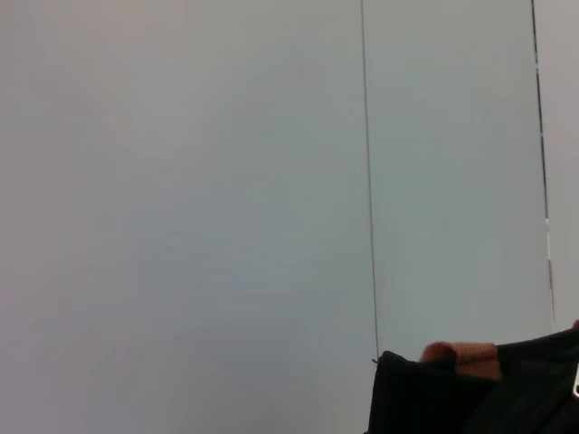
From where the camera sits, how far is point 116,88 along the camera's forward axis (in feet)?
1.230

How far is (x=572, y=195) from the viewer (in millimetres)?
779

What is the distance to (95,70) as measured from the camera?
36.6 cm

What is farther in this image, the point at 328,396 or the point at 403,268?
the point at 403,268

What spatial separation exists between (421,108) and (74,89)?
1.247 ft

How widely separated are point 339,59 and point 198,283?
25.7 cm

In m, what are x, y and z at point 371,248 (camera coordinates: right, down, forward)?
(0.086, 0.028, 0.539)

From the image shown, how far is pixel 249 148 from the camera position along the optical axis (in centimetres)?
44.7

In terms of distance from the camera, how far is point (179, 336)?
395 mm

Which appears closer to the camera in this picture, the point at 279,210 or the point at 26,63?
the point at 26,63

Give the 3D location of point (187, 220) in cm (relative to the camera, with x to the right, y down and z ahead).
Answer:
(-7.0, 0.0, 40.6)

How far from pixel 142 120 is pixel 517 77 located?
57.2cm

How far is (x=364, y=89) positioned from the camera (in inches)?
21.44

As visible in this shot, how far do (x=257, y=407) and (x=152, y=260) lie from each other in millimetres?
147

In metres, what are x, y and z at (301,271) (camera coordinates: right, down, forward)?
(0.016, 0.045, 0.476)

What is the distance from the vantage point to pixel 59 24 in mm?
353

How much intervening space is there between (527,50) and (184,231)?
618 mm

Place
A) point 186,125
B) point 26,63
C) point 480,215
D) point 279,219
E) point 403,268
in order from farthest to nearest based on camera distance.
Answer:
1. point 480,215
2. point 403,268
3. point 279,219
4. point 186,125
5. point 26,63

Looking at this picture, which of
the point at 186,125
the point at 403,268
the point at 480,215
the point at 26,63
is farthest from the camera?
the point at 480,215

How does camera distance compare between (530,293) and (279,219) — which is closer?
(279,219)

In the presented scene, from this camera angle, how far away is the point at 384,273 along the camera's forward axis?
0.549 metres

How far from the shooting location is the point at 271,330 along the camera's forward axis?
1.479 feet

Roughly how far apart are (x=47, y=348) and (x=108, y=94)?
168 mm
